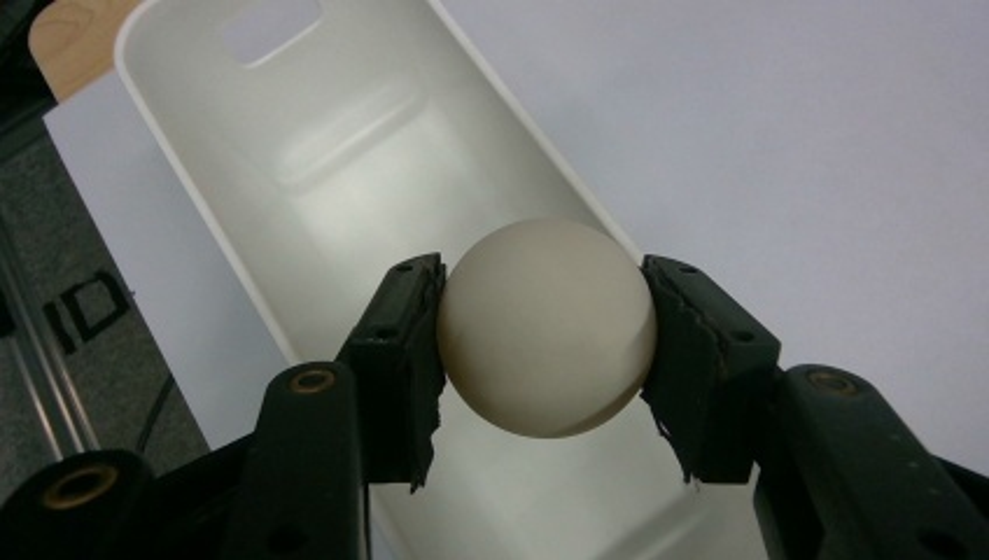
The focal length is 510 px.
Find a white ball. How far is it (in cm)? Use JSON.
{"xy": [567, 376], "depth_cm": 7.9}
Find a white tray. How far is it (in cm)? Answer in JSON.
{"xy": [358, 152], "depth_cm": 25.3}
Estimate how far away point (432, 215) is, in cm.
24.2
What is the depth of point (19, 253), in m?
1.089
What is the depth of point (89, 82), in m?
0.312
